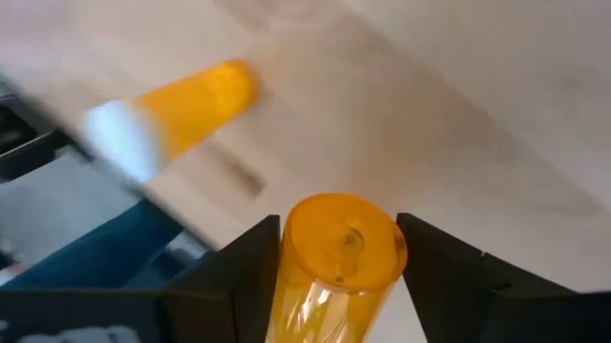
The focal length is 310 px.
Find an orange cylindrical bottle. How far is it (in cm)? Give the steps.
Pixel: (340, 257)
Edge pixels: (279, 264), (394, 283)
Size in pixels = √((394 − 279)² + (283 − 264)²) = 117 px
Physical size ≈ 3.5 cm
Distance from the camera = focal length × physical size / size in pixels = 310 × 3.5 / 117 = 9.3 cm
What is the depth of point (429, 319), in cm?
8.1
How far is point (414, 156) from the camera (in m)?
0.119
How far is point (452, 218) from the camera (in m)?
0.127
